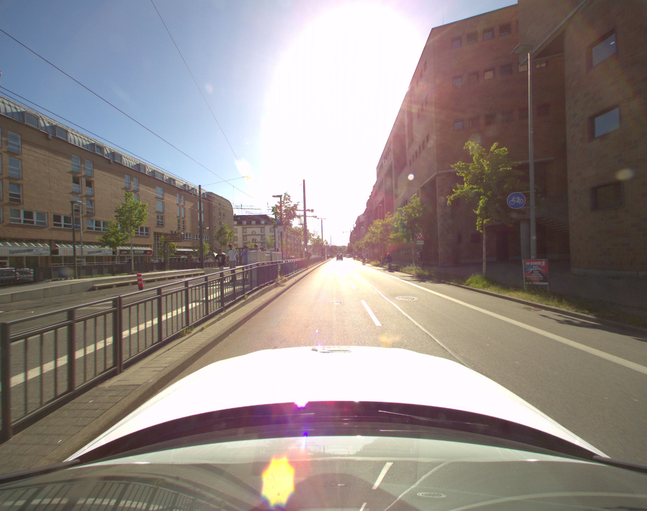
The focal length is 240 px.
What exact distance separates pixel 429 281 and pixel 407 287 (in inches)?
137

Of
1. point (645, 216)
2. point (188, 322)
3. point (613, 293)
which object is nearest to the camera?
point (188, 322)

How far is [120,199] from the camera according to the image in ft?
129

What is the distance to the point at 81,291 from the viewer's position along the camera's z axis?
38.5ft

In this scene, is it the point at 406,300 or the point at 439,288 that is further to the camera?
the point at 439,288

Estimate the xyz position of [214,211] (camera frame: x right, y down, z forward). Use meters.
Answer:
(-31.63, -11.81, 67.40)

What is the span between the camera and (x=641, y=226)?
9.98 metres

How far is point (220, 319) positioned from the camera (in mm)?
5411

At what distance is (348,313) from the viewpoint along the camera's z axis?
650cm

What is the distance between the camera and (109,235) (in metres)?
31.5

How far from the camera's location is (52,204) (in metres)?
30.0

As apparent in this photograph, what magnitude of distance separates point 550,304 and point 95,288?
62.2ft

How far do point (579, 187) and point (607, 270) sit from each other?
424 centimetres

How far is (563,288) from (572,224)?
6.15 meters

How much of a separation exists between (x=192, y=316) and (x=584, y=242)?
17.2 meters

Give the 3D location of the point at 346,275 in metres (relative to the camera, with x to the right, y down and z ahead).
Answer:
(1.35, 1.58, 17.76)

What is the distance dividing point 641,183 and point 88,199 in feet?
174

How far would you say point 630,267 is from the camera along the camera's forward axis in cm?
1028

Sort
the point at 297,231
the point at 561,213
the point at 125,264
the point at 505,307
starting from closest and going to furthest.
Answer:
1. the point at 505,307
2. the point at 561,213
3. the point at 297,231
4. the point at 125,264

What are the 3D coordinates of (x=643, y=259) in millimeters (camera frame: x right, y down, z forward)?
(12979, 240, 9974)

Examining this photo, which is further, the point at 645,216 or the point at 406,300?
the point at 645,216

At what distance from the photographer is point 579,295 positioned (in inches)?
311

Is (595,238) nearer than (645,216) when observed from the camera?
No
